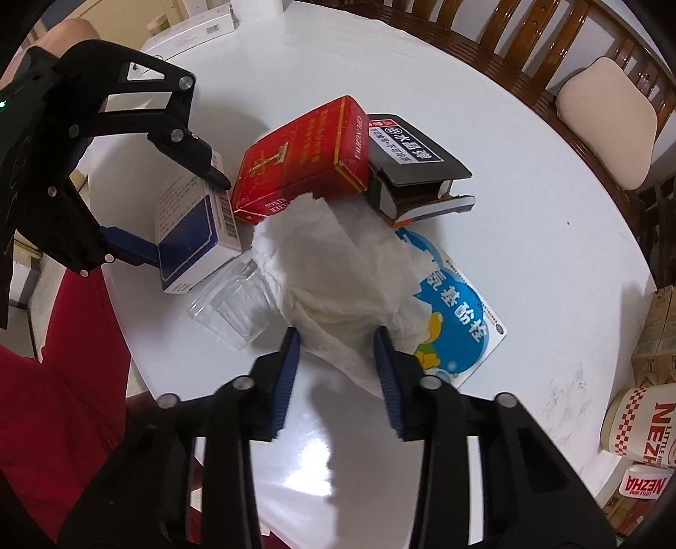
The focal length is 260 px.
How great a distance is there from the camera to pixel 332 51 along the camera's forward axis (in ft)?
0.755

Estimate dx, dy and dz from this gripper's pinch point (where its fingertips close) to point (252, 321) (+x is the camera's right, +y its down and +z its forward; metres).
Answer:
(-0.053, -0.006, 0.021)

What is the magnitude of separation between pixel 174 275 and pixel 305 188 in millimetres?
92

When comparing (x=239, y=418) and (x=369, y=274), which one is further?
(x=369, y=274)

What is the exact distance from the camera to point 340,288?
10.6 centimetres

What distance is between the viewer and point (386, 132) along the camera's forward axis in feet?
0.471

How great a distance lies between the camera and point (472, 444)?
0.123 metres

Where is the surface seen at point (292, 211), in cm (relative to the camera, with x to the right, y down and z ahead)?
(-2.0, -2.6, 11.1)

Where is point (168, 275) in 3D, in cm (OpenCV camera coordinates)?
(-10.3, 0.3, 13.4)

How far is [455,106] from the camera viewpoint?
0.653 ft

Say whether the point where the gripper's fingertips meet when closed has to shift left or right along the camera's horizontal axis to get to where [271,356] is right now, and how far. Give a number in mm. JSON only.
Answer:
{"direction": "left", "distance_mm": 26}

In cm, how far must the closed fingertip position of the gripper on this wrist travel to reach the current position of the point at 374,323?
3.1

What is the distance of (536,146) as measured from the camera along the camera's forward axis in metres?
0.187

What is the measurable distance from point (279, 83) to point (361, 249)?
0.221m

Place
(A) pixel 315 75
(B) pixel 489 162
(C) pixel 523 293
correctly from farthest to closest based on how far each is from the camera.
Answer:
(A) pixel 315 75, (B) pixel 489 162, (C) pixel 523 293

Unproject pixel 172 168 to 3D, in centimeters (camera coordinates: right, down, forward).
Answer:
(-15.1, -9.4, 18.8)

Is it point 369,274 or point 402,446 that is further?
point 402,446

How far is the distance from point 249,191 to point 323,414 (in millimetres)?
137

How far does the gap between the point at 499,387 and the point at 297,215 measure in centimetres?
15.9

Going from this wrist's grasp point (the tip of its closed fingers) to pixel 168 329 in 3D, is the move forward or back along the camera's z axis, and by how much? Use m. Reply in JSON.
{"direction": "forward", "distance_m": 0.022}

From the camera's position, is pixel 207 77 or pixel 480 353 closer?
pixel 480 353

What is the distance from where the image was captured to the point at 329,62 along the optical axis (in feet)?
0.727

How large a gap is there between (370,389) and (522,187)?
0.199 meters

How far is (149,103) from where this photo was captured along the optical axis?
225 mm

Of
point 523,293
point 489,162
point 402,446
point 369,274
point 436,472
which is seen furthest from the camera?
point 489,162

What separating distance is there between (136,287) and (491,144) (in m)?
0.326

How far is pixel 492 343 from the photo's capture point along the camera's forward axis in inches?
4.79
